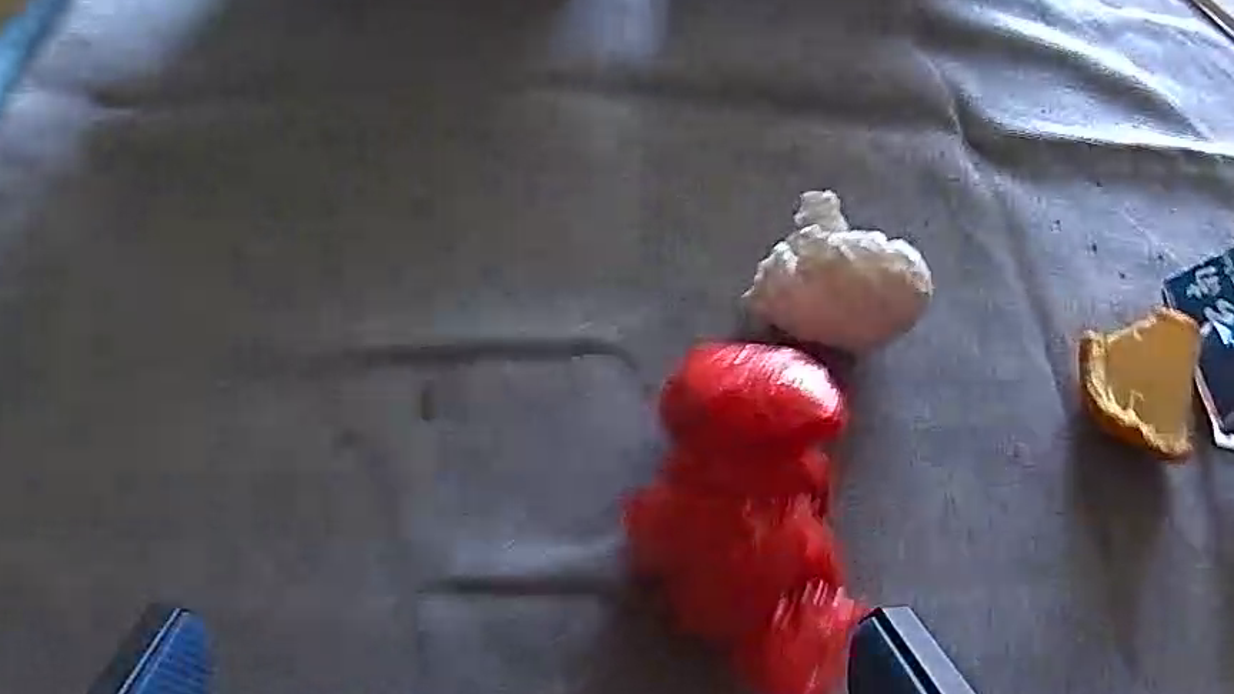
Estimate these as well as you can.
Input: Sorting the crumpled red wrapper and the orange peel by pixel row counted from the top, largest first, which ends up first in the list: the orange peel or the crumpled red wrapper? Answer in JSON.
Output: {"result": "the crumpled red wrapper"}
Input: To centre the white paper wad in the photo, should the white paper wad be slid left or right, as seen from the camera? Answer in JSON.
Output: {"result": "left"}
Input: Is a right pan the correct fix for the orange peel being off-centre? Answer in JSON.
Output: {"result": "yes"}
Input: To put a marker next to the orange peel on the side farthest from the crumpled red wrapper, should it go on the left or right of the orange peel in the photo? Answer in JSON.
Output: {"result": "right"}
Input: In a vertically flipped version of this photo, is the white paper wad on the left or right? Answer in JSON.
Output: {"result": "right"}
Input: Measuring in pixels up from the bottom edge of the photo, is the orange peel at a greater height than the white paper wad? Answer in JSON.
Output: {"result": "no"}
